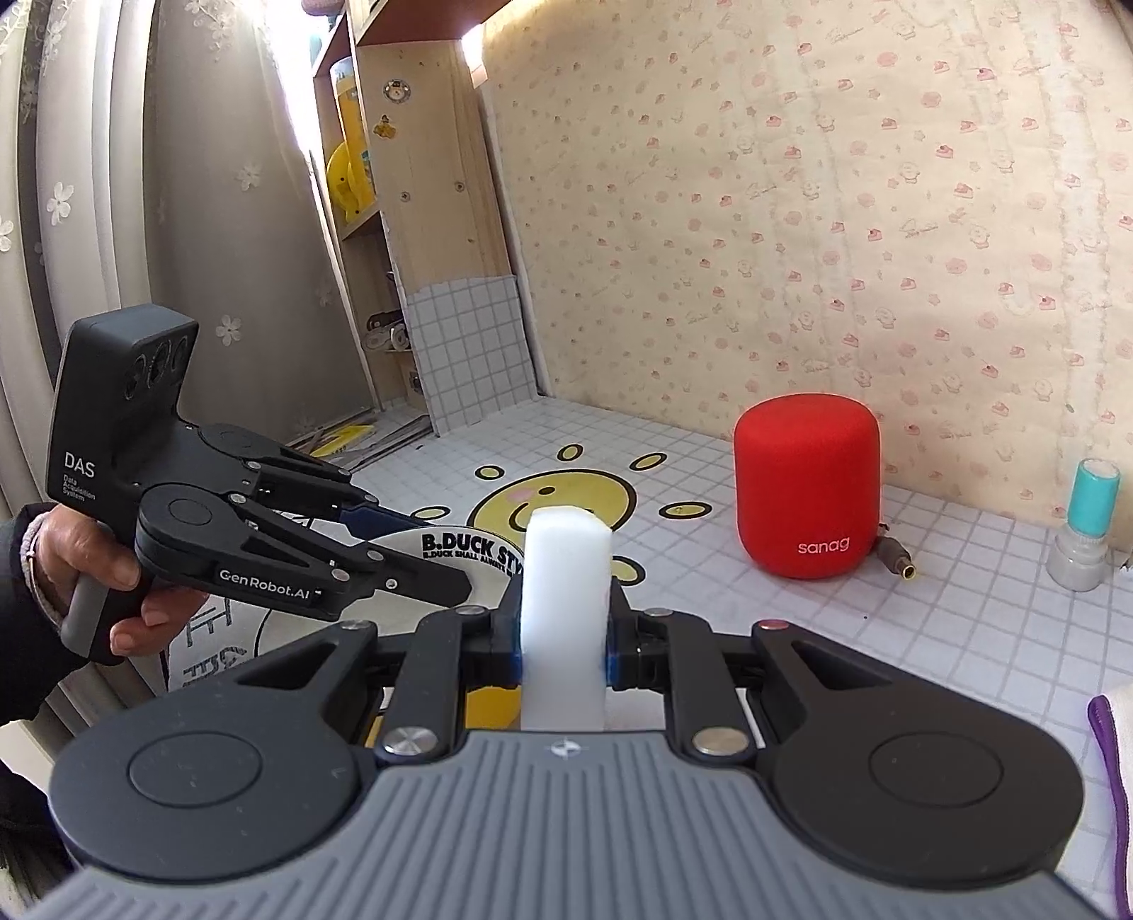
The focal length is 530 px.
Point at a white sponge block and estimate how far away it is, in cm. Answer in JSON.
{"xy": [564, 608], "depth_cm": 9.8}
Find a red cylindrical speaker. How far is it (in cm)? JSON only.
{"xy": [808, 451], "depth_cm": 22.1}
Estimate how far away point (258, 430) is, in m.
0.616
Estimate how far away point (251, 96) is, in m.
0.457
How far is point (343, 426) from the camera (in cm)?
66.4
